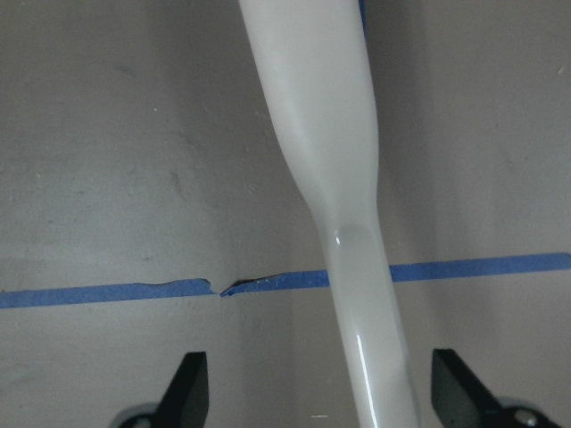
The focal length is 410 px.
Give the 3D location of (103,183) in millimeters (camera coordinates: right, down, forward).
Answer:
(-96, -14, 210)

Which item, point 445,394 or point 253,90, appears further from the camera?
point 253,90

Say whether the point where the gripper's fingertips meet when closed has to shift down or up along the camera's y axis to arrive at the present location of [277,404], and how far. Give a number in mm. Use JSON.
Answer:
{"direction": "down", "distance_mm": 55}

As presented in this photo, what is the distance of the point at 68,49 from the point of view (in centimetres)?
19.2

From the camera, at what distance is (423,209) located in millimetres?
208

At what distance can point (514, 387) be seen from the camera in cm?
23.7

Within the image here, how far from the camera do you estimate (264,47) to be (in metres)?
0.139

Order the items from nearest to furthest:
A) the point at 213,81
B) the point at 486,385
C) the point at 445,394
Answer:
the point at 445,394 → the point at 213,81 → the point at 486,385

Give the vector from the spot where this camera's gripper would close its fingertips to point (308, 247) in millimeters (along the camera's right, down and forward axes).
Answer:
(-2, -41, 57)

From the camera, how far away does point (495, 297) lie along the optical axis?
0.221 metres

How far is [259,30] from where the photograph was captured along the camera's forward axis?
0.137 metres

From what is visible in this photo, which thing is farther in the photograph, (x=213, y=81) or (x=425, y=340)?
(x=425, y=340)

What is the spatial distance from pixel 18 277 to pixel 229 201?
0.127 metres

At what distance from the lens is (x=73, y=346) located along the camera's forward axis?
0.238 m

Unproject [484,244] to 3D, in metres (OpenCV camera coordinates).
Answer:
(0.100, 0.017, 0.213)

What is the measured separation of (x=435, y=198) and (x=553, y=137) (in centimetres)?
6.1

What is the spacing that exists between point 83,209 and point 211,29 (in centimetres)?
11.2

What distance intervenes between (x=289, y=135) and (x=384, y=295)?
69mm

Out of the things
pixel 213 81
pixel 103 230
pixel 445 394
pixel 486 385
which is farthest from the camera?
pixel 486 385

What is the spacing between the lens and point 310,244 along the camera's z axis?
0.216 meters

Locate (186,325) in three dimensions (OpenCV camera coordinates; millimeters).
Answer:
(-59, 65, 232)

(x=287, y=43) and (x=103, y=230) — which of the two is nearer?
(x=287, y=43)

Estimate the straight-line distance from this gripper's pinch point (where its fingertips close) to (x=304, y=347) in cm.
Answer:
7.6

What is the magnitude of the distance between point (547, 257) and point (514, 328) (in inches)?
1.73

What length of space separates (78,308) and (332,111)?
183 millimetres

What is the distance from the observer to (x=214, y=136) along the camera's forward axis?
20.1 centimetres

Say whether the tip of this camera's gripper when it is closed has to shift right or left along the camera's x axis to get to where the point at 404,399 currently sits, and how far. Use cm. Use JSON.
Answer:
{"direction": "right", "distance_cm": 3.2}
